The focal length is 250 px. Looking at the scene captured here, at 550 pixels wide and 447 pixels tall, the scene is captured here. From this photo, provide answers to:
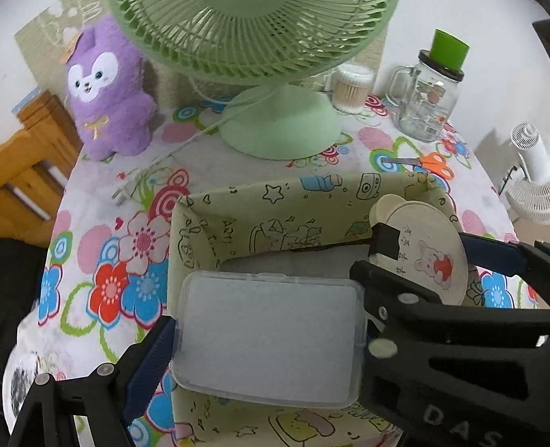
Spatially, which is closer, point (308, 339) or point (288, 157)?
point (308, 339)

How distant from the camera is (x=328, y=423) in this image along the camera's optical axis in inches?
3.79

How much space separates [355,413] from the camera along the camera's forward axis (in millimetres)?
104

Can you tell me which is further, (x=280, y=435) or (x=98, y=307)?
(x=98, y=307)

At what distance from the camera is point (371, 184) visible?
160 millimetres

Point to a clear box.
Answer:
(268,340)

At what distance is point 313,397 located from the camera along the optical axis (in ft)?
0.262

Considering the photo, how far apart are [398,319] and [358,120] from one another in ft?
1.164

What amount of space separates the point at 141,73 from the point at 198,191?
195 mm

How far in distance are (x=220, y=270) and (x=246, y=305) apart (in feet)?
0.379

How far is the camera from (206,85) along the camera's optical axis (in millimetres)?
356

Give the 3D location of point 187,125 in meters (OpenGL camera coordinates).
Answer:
(-0.131, 0.155, -0.344)

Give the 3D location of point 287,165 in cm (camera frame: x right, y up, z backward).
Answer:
(1.6, 7.1, -29.5)

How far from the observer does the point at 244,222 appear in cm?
17.1

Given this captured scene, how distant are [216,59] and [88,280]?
0.261m

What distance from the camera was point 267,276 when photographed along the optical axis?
0.106m

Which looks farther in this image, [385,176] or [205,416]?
[385,176]

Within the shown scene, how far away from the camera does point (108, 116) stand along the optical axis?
25.2cm
